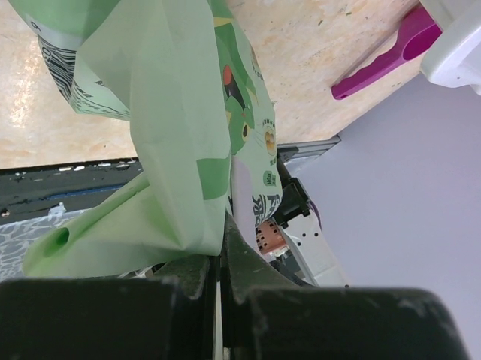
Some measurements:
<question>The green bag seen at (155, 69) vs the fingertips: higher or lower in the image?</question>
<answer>Higher</answer>
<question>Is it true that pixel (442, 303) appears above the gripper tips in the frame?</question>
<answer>No</answer>
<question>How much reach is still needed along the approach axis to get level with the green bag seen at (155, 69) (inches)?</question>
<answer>0.3 in</answer>
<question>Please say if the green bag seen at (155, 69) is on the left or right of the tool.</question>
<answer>Left</answer>
